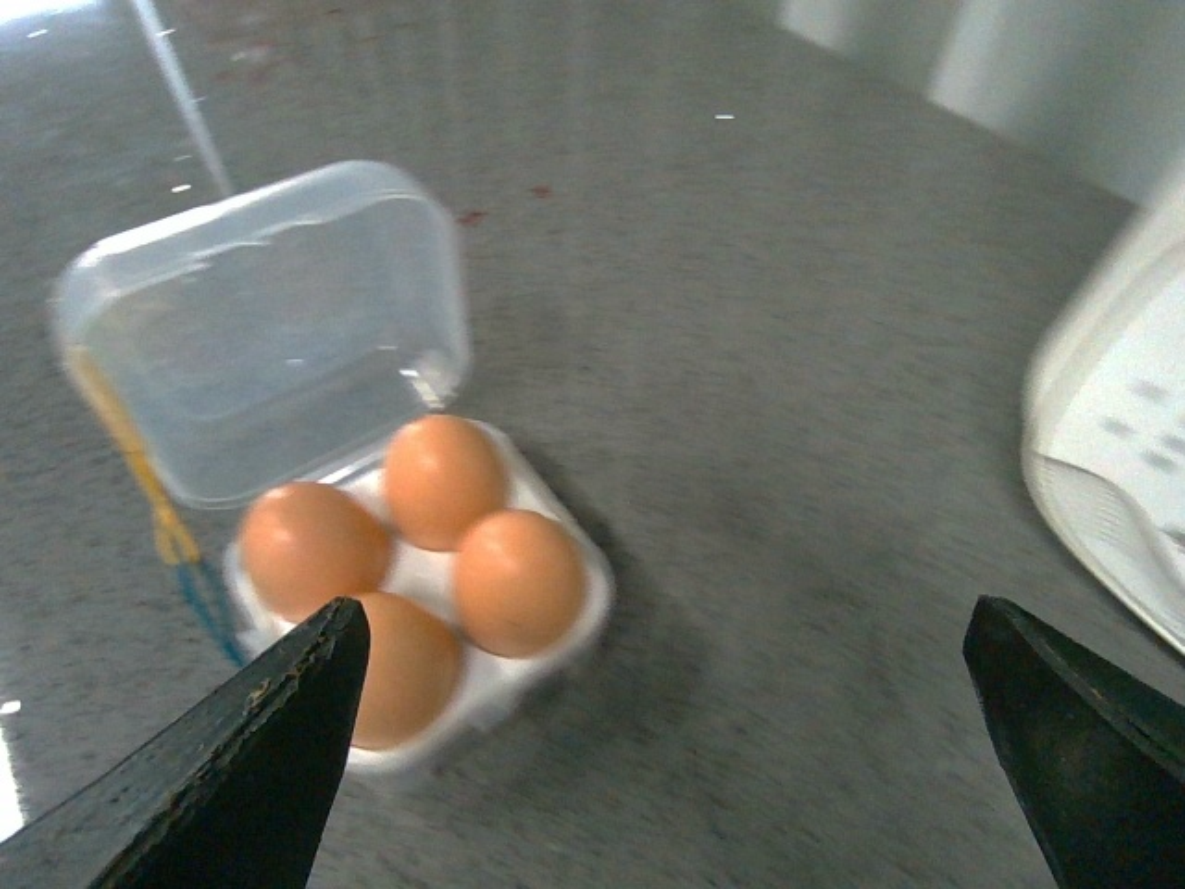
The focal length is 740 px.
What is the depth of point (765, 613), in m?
0.262
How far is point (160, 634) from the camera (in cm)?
25.7
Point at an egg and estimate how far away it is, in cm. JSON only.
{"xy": [515, 565], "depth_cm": 21.0}
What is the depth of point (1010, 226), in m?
0.408
